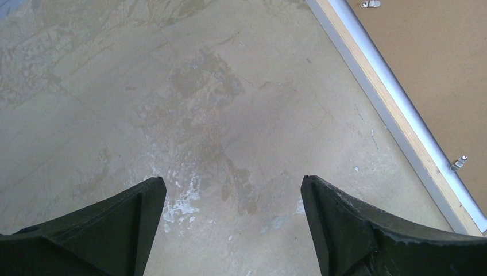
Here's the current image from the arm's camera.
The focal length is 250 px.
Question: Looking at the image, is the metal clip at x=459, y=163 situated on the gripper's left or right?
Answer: Right

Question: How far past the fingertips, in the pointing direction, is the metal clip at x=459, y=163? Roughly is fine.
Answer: 11 centimeters

